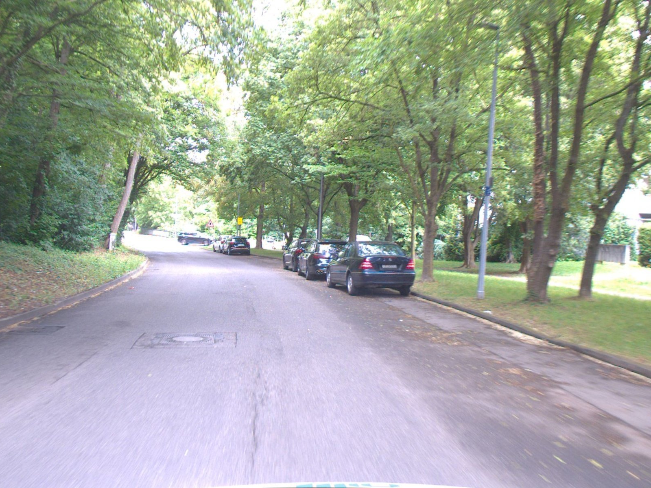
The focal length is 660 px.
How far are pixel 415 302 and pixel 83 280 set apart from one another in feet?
31.9

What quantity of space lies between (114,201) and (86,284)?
74.5 feet

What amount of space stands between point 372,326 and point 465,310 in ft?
10.8

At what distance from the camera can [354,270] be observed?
17565 millimetres

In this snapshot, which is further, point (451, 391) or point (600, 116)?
point (600, 116)

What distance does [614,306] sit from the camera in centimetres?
1364

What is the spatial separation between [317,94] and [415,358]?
12.5 metres

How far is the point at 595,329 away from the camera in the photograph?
10543 mm

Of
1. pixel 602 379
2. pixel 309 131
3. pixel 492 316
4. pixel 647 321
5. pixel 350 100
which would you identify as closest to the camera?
pixel 602 379

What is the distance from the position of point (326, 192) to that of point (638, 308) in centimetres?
3345

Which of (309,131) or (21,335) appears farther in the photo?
(309,131)

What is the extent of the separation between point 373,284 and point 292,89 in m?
5.85

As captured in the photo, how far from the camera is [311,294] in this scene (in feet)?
58.7

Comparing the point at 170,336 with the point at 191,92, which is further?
the point at 191,92

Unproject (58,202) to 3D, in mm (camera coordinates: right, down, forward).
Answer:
(-11702, -1743, 28609)

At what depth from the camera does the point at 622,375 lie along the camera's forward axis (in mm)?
7594

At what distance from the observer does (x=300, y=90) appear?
19137 mm

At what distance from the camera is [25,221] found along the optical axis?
23.0 meters

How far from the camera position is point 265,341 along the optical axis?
9.67 meters

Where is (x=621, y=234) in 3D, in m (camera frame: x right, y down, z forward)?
(22.45, -0.69, 50.25)

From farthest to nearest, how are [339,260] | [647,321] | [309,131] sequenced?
1. [309,131]
2. [339,260]
3. [647,321]

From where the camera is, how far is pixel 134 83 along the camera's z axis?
62.2 ft

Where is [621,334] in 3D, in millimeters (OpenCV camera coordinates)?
(4338, 1270, 9703)
